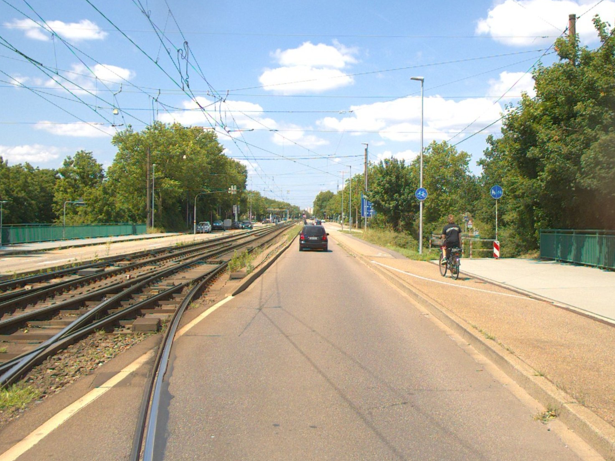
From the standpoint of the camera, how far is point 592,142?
20472 millimetres

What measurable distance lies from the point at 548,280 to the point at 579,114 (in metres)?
6.97

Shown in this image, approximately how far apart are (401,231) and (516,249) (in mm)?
14968

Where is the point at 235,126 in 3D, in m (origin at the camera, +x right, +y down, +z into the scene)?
(-3.22, -4.46, 30.48)

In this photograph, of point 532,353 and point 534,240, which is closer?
point 532,353

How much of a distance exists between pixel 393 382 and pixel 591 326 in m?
4.88

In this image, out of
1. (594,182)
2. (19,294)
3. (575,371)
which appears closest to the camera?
(575,371)

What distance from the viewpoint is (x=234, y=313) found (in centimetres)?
1144

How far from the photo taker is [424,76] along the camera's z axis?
3341 cm

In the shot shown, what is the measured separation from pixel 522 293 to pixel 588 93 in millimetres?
10889

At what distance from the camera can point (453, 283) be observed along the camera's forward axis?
17.3 meters

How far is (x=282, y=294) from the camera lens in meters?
15.3

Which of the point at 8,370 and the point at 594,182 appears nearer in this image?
the point at 8,370

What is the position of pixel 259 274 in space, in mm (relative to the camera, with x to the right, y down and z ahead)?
(-1514, 1309, 21263)

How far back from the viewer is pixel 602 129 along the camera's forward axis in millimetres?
23102

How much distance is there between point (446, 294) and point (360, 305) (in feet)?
7.21

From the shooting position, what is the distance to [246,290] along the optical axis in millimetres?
16195

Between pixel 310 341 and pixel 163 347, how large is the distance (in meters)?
1.83

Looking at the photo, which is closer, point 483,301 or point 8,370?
point 8,370

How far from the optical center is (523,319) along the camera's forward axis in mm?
10449

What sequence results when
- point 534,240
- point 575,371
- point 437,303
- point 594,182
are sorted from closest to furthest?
point 575,371
point 437,303
point 594,182
point 534,240

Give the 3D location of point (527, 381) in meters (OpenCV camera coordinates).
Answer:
(2.17, 1.42, 6.56)

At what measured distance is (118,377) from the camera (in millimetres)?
6536
